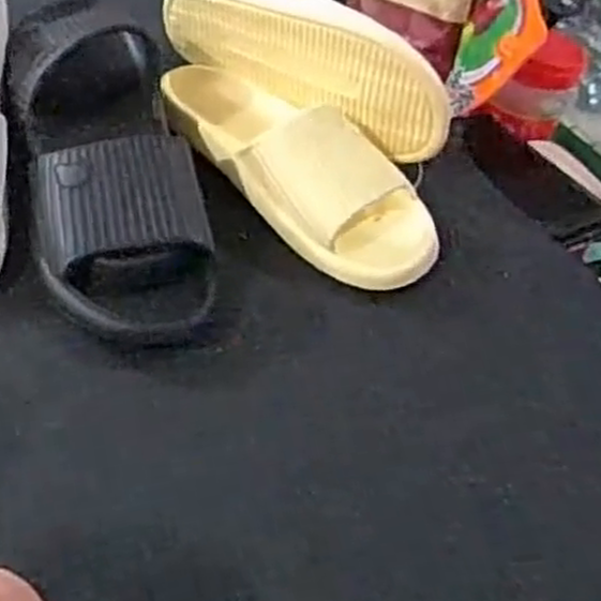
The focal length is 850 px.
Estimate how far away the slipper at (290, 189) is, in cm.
64.6
